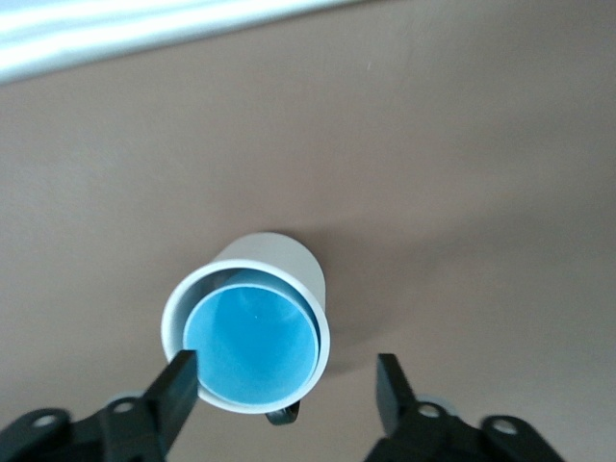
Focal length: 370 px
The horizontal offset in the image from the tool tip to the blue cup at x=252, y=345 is 3 cm to the left.
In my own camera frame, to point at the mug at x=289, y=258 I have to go up.
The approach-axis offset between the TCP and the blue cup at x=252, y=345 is 8 cm.
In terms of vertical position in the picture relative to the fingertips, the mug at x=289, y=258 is further up.
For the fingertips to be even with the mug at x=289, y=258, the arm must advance 6 cm.
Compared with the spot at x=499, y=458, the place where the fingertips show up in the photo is higher.
